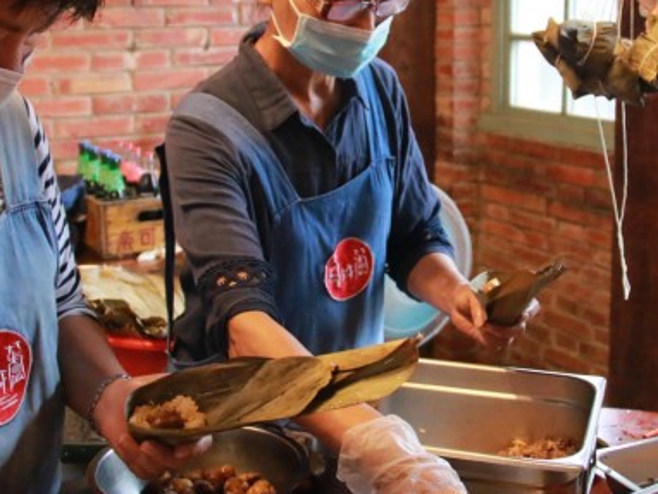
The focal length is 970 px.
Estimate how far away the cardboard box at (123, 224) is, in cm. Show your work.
Endpoints: (83, 230), (162, 230)
Physical size ≈ 30.8 cm
Apparent size = 162 - 83 = 79 px
Depth = focal length * physical size / apparent size = 970 * 30.8 / 79 = 378.2 cm
